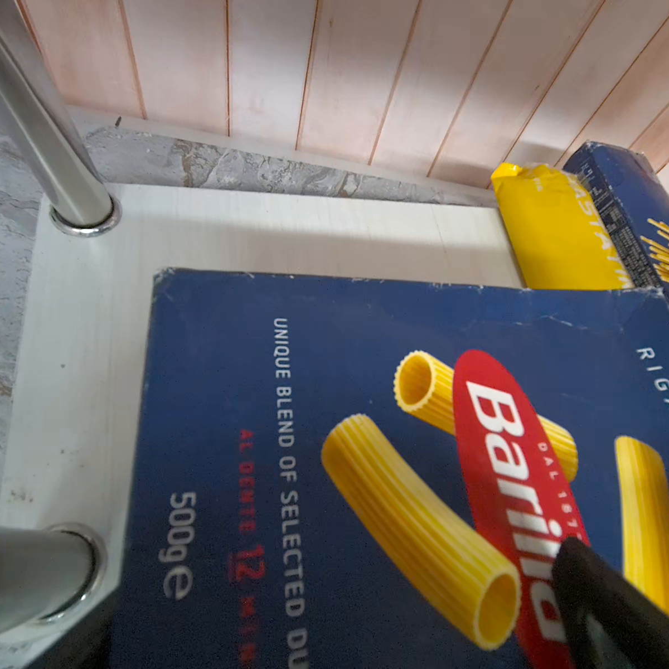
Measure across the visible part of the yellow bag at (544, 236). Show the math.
Physical size ≈ 7.3 cm
Edges: (513, 252), (597, 210)
Apparent size = √((597 − 513)² + (252 − 210)²) = 94 px
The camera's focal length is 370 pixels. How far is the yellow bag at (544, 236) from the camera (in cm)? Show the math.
Distance = focal length × physical size / apparent size = 370 × 7.3 / 94 = 28.7 cm
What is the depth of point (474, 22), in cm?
30.1
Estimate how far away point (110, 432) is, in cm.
16.1
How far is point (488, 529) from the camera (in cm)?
9.5
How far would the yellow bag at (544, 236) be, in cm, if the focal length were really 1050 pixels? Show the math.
Distance = focal length × physical size / apparent size = 1050 × 7.3 / 94 = 81.5 cm
